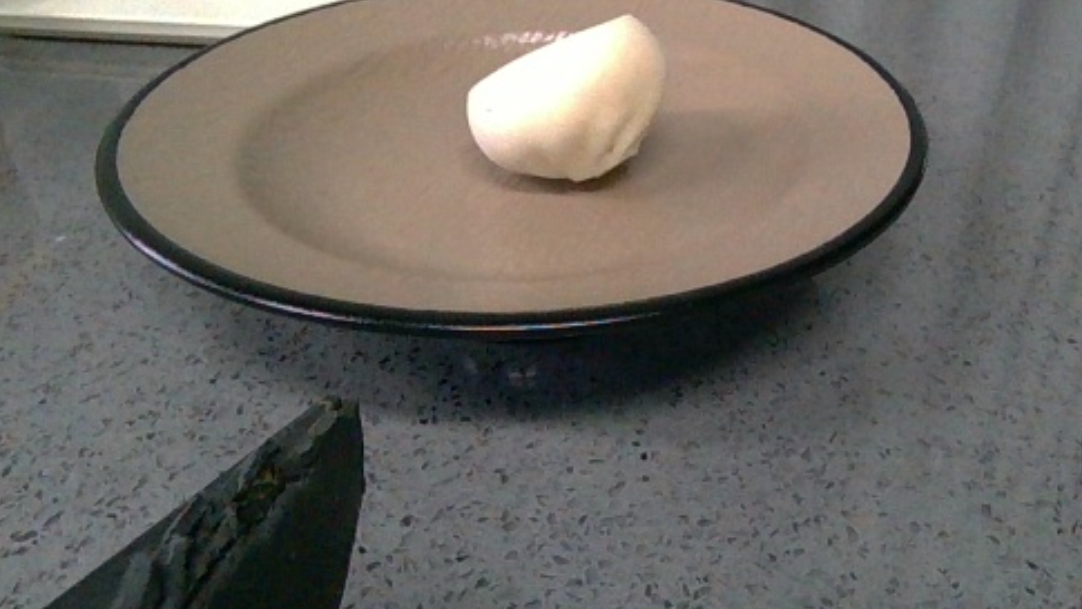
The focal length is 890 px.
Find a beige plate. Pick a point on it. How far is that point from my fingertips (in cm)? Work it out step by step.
Where the fingertips would meet: at (701, 424), depth ≈ 10.0 cm
Beige plate: at (302, 170), depth ≈ 26.1 cm
Forward = object depth − fingertip depth = 26.1 − 10.0 = 16.1 cm
Right of the fingertips ≈ -10.5 cm
Down from the fingertips ≈ -3.9 cm
Distance = √(forward² + right² + down²) = √(16.1² + (-10.5)² + (-3.9)²) = 19.6 cm
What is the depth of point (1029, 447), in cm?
20.5
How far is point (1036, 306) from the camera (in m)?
0.26
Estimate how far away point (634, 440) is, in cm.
20.4
